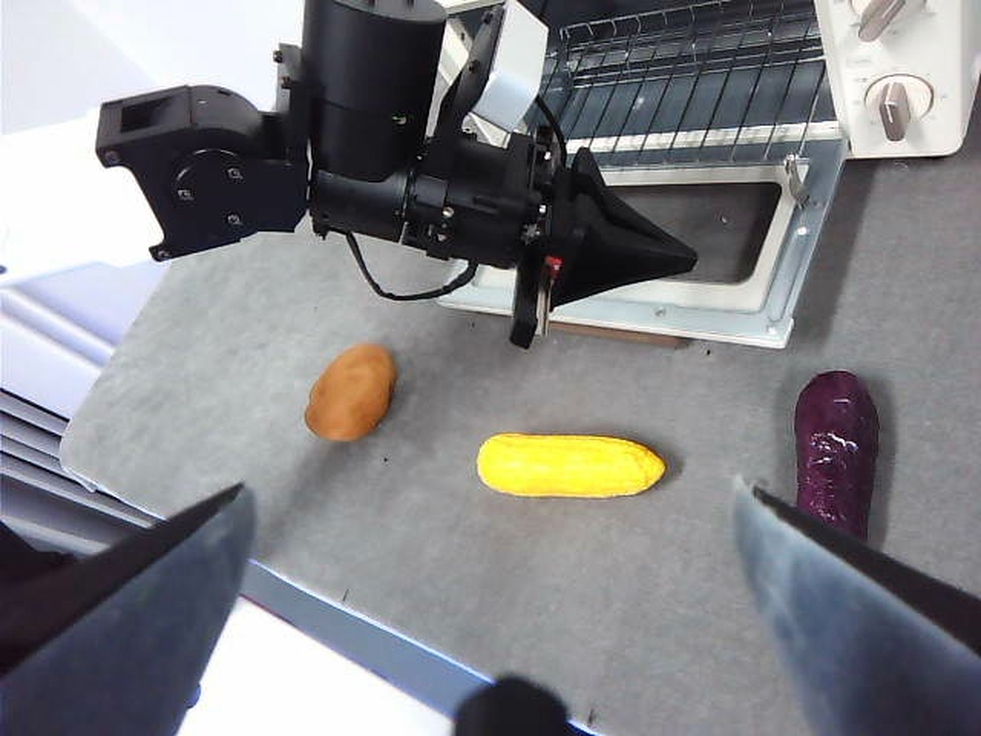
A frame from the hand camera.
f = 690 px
Seen from the camera, does reaching the corn at <577, 466> from its left put the hand between the eggplant at <836, 420> and the corn at <577, 466>? no
Swiping the eggplant at <836, 420> away from the gripper: left or right, from the camera's view? right
Counting everything to the gripper's left as seen by the camera, is the corn at <577, 466> one of the things counted? no
